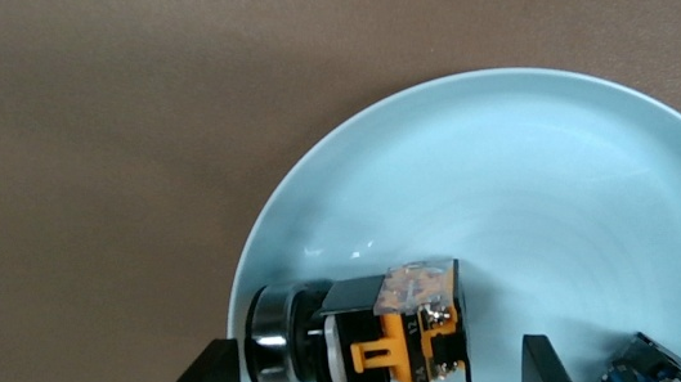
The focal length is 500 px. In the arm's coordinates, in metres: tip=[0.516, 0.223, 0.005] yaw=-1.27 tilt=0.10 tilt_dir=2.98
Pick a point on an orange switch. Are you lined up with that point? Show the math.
Orange switch: at (372, 346)
Spot straight below the gripper: (383, 348)
Gap right in the picture ≈ -0.001 m
Gap up in the picture ≈ 0.011 m
Picture right, in the arm's axes = (cos(yaw), sin(yaw)) = (cos(-1.27), sin(-1.27)) = (0.296, -0.955)
Picture up, in the arm's axes = (-sin(yaw), cos(yaw)) = (0.955, 0.296)
Move = gap right × picture right + gap up × picture up = -0.001 × (0.296, -0.955) + 0.011 × (0.955, 0.296) = (0.010, 0.004) m
Goal = tip + move = (0.516, 0.223) + (0.010, 0.004) = (0.526, 0.227) m
Length of the move = √(0.010² + 0.004²) = 0.011 m
Lined up (within 0.02 m)? 0.011 < 0.02, so yes
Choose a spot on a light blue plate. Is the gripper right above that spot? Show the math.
Light blue plate: at (540, 180)
Spot straight below the gripper: (383, 348)
Gap right in the picture ≈ 0.053 m
Gap up in the picture ≈ 0.053 m
Picture right, in the arm's axes = (cos(yaw), sin(yaw)) = (cos(-1.27), sin(-1.27)) = (0.296, -0.955)
Picture up, in the arm's axes = (-sin(yaw), cos(yaw)) = (0.955, 0.296)
Move = gap right × picture right + gap up × picture up = 0.053 × (0.296, -0.955) + 0.053 × (0.955, 0.296) = (0.066, -0.035) m
Goal = tip + move = (0.516, 0.223) + (0.066, -0.035) = (0.582, 0.188) m
Length of the move = √(0.066² + (-0.035)²) = 0.075 m
Lined up (within 0.02 m)? 0.075 ≥ 0.02, so no
